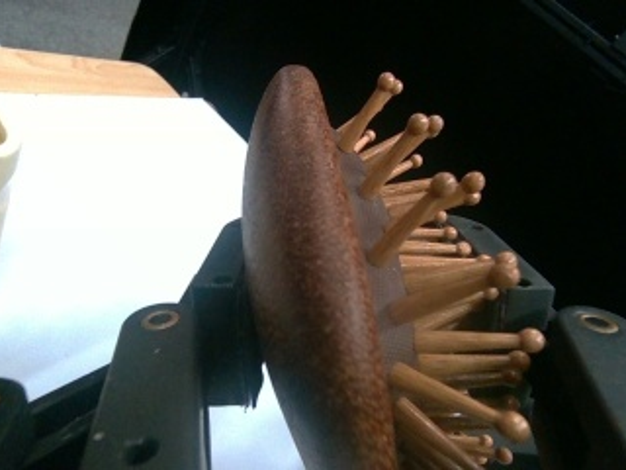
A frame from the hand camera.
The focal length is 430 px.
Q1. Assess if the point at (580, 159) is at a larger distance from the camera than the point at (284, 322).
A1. Yes.

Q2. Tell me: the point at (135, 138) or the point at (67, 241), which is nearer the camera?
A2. Between the point at (135, 138) and the point at (67, 241), the lens is nearest to the point at (67, 241).

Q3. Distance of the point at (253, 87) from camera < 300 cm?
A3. Yes.

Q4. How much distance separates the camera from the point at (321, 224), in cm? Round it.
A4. The distance from the camera to the point at (321, 224) is 6 cm.

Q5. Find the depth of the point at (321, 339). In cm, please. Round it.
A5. Along the camera's viewing axis, the point at (321, 339) is 6 cm out.

